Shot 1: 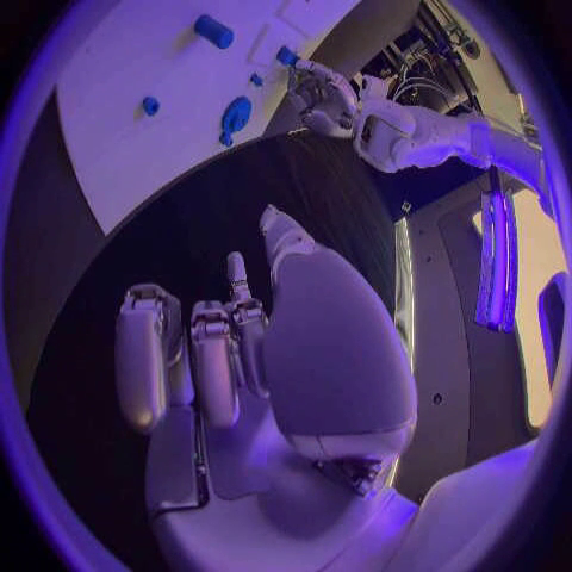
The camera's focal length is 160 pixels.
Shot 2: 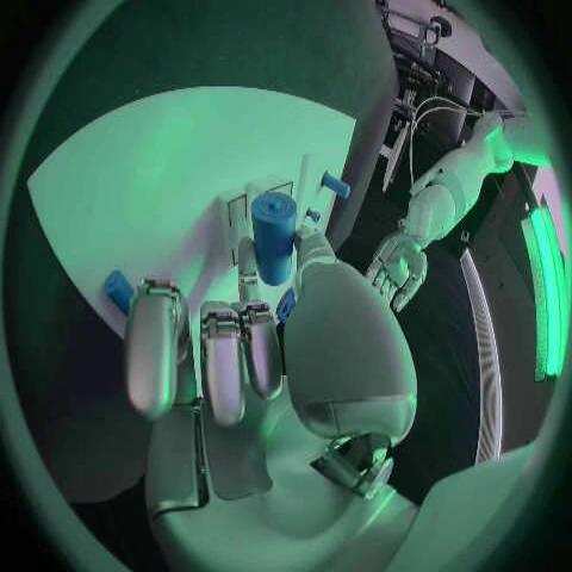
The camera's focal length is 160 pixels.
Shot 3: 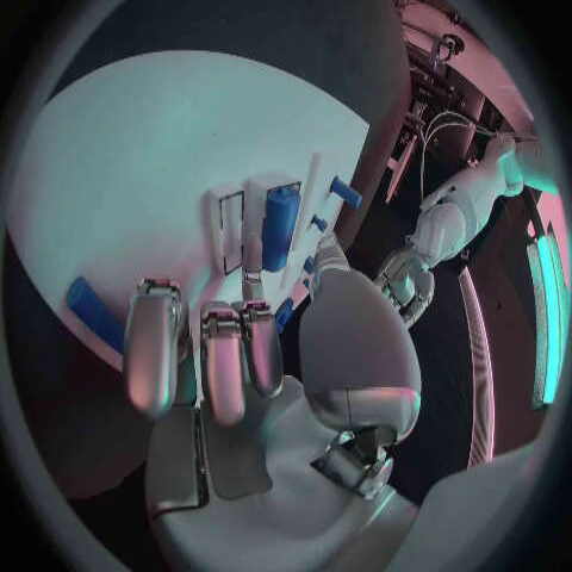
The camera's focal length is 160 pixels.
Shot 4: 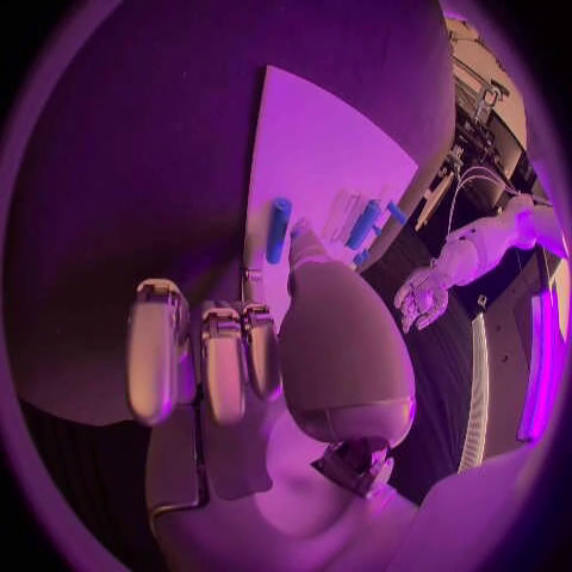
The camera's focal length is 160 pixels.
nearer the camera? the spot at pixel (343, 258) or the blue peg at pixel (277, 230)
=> the blue peg at pixel (277, 230)
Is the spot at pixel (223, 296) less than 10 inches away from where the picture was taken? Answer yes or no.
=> yes
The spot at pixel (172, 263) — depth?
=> 4 inches
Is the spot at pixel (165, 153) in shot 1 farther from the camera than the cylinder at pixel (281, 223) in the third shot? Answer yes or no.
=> yes
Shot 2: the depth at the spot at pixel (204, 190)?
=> 4 inches
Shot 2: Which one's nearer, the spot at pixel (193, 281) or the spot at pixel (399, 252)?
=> the spot at pixel (193, 281)
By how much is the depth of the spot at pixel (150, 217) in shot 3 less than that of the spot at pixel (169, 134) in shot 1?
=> 3 inches
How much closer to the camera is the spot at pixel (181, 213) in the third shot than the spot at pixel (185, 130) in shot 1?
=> 3 inches
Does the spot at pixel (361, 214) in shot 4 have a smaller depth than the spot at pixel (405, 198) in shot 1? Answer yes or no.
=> yes
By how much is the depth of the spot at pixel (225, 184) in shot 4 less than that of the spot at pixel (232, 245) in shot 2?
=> 2 inches
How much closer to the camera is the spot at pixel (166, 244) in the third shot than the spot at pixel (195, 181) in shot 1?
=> 7 inches
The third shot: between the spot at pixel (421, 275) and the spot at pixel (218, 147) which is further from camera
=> the spot at pixel (421, 275)
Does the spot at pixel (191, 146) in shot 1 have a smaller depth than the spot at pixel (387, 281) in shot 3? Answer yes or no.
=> yes
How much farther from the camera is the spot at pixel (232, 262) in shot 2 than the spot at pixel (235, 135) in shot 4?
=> 3 inches
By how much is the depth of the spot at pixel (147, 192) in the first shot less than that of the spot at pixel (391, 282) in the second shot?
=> 5 inches
